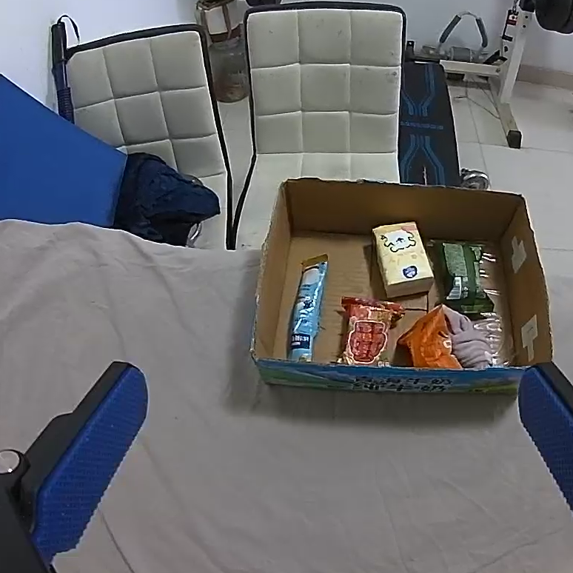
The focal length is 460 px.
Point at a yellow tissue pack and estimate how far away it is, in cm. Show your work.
Pixel: (403, 258)
Edge pixels: (395, 224), (412, 295)
Span in the image = √((412 - 395)² + (295 - 224)²) = 73 px
Physical span ≈ 9.6 cm
Depth = focal length · physical span / span in the image = 460 · 9.6 / 73 = 60.5 cm
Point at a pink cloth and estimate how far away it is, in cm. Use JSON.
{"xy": [471, 344], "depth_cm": 49.5}
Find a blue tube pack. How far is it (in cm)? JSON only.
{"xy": [306, 312], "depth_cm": 54.5}
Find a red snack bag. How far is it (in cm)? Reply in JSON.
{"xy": [365, 332], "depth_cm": 52.4}
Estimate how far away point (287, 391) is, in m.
0.508
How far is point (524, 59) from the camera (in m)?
2.070
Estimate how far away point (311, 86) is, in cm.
106.8
